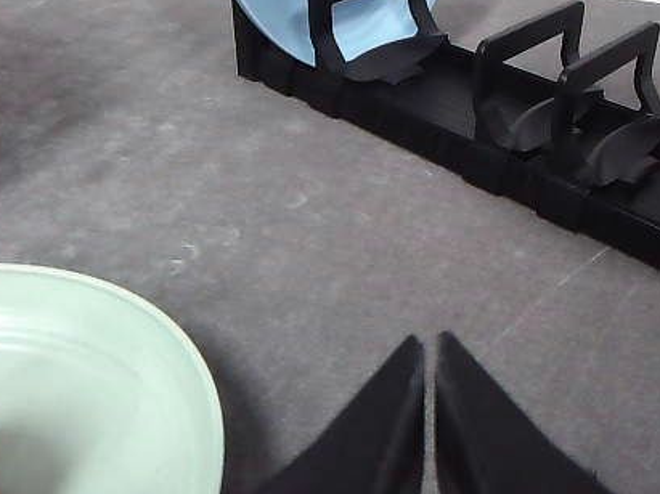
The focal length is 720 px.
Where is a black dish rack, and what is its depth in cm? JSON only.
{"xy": [607, 170], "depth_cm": 38.0}
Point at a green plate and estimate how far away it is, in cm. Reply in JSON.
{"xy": [93, 392], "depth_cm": 25.4}
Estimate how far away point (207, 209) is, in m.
0.360
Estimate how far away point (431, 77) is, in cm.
49.4
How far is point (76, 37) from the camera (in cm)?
52.7
